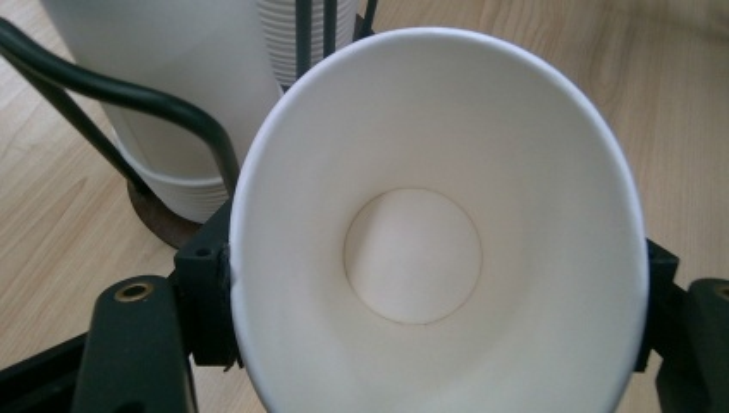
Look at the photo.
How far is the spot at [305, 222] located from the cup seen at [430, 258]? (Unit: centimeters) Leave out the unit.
5.5

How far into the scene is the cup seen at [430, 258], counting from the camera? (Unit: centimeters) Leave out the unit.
13.3

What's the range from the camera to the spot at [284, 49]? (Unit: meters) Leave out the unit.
0.214

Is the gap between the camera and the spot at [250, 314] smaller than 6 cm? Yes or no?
no

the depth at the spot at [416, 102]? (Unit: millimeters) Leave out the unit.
92

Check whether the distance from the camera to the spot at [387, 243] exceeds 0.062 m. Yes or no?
yes

